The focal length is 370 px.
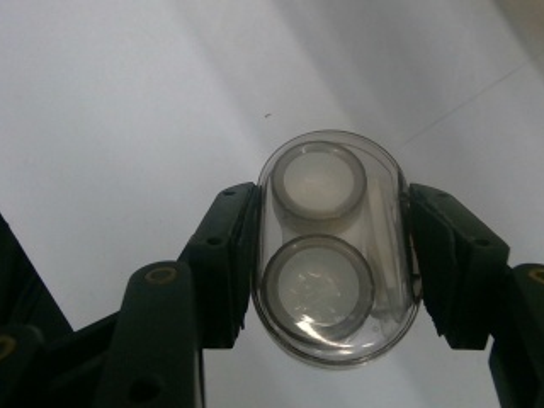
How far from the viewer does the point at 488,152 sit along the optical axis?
0.637 ft

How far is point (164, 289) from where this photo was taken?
0.214 ft

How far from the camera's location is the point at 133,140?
0.215 m

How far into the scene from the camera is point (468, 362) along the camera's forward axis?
0.636 feet

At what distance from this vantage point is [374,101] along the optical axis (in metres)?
0.201

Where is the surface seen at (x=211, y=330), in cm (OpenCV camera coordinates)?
(-1.2, 2.5, 7.4)

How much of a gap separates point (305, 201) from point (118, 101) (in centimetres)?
17.3

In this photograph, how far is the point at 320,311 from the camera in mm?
72

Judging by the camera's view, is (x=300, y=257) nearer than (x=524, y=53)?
Yes

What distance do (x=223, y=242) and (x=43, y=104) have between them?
0.664ft

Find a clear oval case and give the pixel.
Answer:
[334,247]

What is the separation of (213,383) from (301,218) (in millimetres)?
162

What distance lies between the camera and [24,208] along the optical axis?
22.1 cm

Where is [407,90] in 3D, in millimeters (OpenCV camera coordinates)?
(75, -63, 200)

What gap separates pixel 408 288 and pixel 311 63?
16.2 centimetres

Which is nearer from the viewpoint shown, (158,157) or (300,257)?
(300,257)

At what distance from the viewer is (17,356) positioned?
0.186 ft

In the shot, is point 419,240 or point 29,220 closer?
point 419,240
